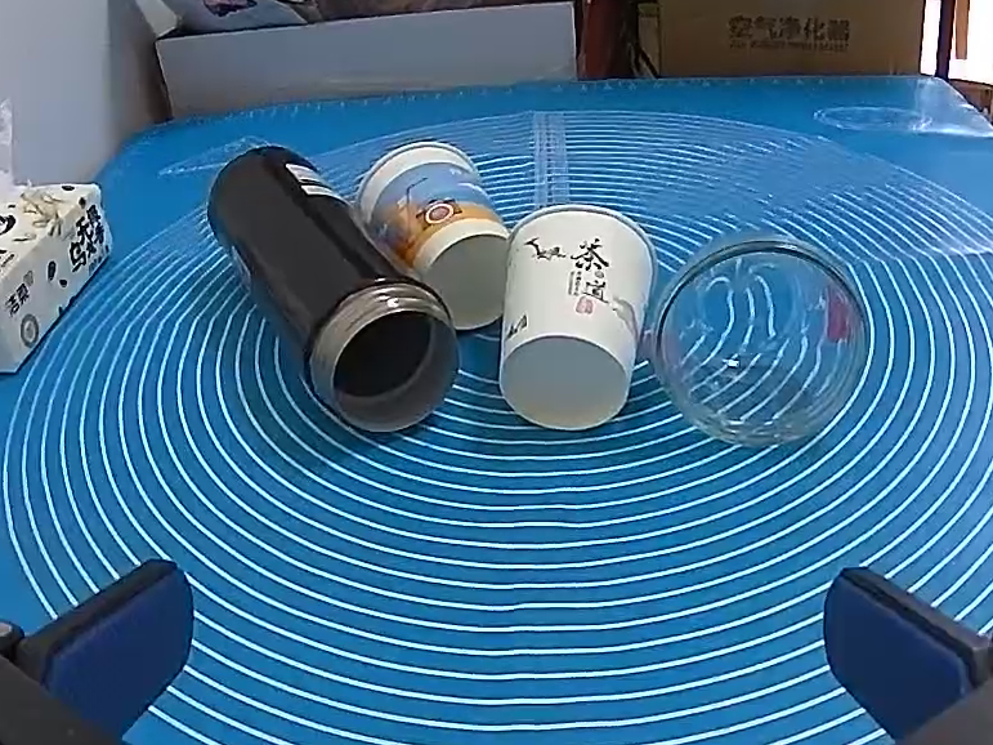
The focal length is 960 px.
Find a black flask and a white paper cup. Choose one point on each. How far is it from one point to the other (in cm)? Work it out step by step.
Black flask: at (374, 337), depth ≈ 40.1 cm
White paper cup: at (581, 267), depth ≈ 38.7 cm
Gap in the image plane ≈ 9.0 cm
Depth gap = 40.1 − 38.7 = 1.4 cm
Straight-line distance = √(gap in the image plane² + depth gap²) = √(9.0² + 1.4²) = 9.1 cm
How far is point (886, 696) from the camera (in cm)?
11.4
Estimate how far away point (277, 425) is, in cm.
40.8
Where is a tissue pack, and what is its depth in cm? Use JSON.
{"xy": [31, 255], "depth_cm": 46.9}
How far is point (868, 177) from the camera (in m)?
0.579
